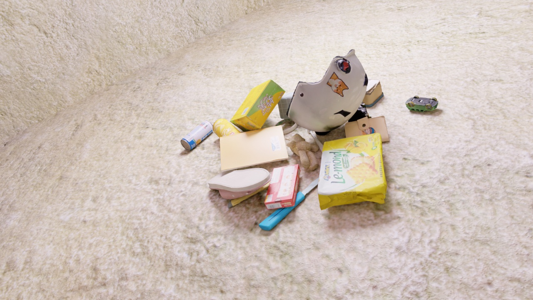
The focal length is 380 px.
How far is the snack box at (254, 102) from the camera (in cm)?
132.4
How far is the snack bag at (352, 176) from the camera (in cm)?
95.2
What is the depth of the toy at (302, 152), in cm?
111.9
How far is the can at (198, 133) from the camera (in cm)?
146.5
